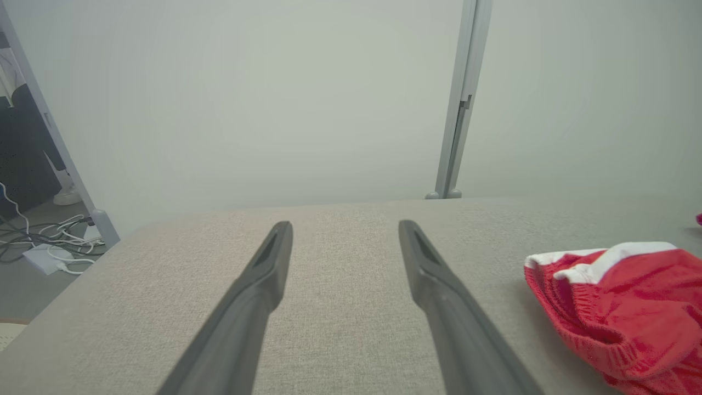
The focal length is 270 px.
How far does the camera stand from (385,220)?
1.332ft

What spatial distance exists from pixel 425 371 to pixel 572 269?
0.155 m

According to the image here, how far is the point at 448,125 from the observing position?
2.281ft

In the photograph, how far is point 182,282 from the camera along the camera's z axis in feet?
0.974

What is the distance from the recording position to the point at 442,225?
1.254 ft

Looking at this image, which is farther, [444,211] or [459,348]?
[444,211]

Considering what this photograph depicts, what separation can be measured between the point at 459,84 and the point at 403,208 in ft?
1.360

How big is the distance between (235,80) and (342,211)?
0.423m

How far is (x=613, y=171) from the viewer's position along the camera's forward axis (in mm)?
799

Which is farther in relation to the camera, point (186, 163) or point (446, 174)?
point (446, 174)

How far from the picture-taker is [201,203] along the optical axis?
2.398ft

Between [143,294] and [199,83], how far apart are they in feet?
1.659

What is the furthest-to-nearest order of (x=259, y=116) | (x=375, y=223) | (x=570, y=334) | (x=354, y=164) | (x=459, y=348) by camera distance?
(x=354, y=164) → (x=259, y=116) → (x=375, y=223) → (x=570, y=334) → (x=459, y=348)

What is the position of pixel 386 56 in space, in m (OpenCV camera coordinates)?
(0.082, -0.351, 0.608)

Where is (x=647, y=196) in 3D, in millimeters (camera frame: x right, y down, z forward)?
(601, -24, 510)

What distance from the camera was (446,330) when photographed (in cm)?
6.7

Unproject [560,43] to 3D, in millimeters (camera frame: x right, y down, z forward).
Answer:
(510, -404, 623)

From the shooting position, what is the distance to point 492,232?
0.361 m

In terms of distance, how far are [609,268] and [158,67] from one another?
82.4 cm

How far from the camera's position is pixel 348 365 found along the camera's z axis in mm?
211

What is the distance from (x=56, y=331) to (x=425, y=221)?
442mm

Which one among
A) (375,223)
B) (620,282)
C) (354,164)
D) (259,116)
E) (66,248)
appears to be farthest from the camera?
(66,248)

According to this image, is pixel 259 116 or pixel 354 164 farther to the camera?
pixel 354 164
